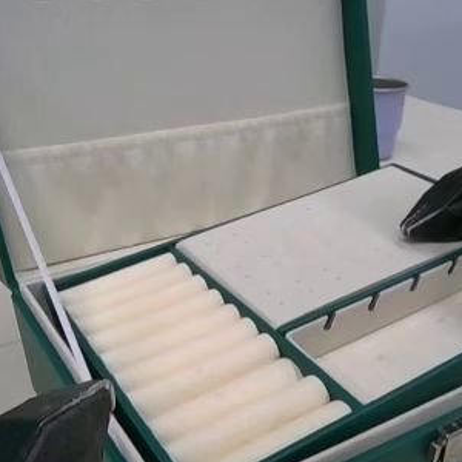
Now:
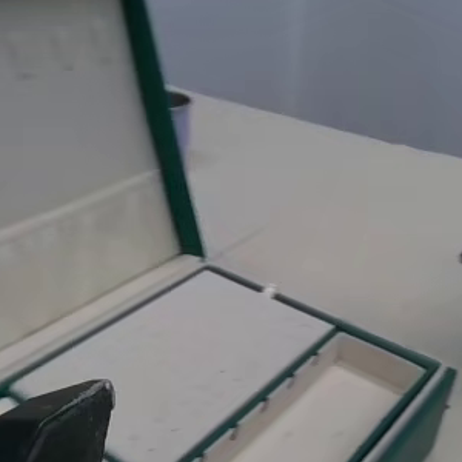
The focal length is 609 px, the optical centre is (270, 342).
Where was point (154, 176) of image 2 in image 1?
[342, 109]
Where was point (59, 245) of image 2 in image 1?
[240, 154]
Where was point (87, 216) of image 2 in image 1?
[270, 132]
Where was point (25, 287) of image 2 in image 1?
[203, 186]
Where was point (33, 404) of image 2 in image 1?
on the gripper
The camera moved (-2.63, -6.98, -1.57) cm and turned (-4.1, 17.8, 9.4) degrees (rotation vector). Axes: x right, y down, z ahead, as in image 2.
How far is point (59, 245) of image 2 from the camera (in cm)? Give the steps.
Same point in image 1: (240, 154)
Lens distortion: small
Corrected for the turn = (240, 154) rotated by (4.1, -17.8, -9.4) degrees = (-1, 113)
Disparity in y = 113 − 245 = -132 px
Pixels from centre = 113 − 342 = -229 px
Depth = (focal length × move down − pixels from centre × move ahead) ÷ disparity = (609 × (-6.98) − (-229) × (-1.57)) ÷ (-132) = (-4250.82 − 359.53) ÷ (-132) = -4610.35 ÷ (-132) = 34.9 cm
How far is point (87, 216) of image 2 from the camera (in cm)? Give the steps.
Same point in image 1: (270, 132)
Lens distortion: small
Corrected for the turn = (270, 132) rotated by (4.1, -17.8, -9.4) degrees = (30, 87)
Disparity in y = 87 − 216 = -129 px
Pixels from centre = 87 − 342 = -255 px
Depth = (focal length × move down − pixels from centre × move ahead) ÷ disparity = (609 × (-6.98) − (-255) × (-1.57)) ÷ (-129) = (-4250.82 − 400.35) ÷ (-129) = -4651.17 ÷ (-129) = 36.1 cm
